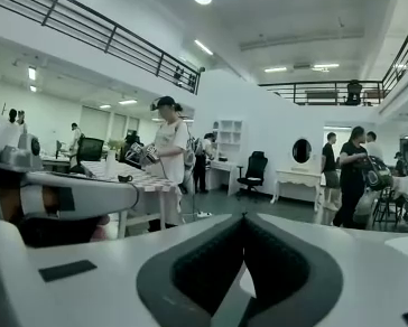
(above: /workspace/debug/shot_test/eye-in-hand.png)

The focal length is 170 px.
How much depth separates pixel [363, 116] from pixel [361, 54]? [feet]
2.3 ft

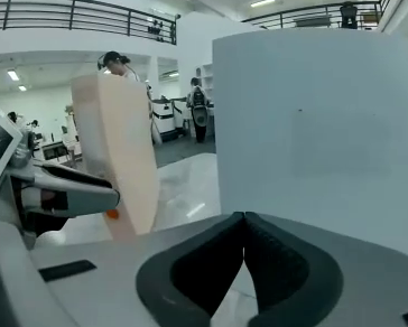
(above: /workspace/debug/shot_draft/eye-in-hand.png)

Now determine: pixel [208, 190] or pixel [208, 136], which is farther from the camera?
pixel [208, 136]

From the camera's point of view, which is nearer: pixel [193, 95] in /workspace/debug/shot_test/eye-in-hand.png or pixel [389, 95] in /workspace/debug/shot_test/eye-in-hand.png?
pixel [389, 95] in /workspace/debug/shot_test/eye-in-hand.png

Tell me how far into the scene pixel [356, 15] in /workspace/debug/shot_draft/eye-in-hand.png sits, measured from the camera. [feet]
7.1 ft

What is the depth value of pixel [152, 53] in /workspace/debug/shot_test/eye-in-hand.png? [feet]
13.1 ft

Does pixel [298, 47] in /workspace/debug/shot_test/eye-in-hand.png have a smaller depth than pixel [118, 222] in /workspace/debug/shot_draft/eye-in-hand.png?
no

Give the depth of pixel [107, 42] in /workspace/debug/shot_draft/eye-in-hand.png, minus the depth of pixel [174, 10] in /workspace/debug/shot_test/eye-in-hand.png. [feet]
-2.8 ft

